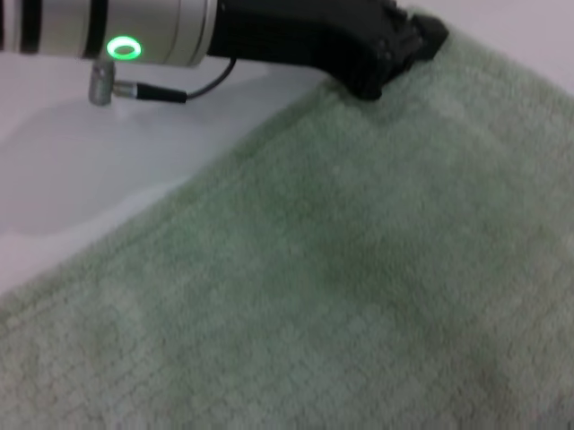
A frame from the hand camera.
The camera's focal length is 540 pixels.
> Estimate the camera's range to the spot at 27,318. Use cm. No need to be exact.
Looks like 26 cm.
> Figure out whether the spot at 478,335 or the spot at 320,168 is nearer the camera.
Going with the spot at 478,335.
> How far from the camera would you say the spot at 147,313 is? Use cm. No need to be exact.
26 cm, roughly.
> What is the Euclidean distance between the spot at 27,318 and the spot at 320,168? Use cm. No need to be exact.
About 16 cm.
> Please report the distance between the lens and the spot at 265,311. Use cm. No need to be exact.
The camera is 25 cm from the spot at 265,311.
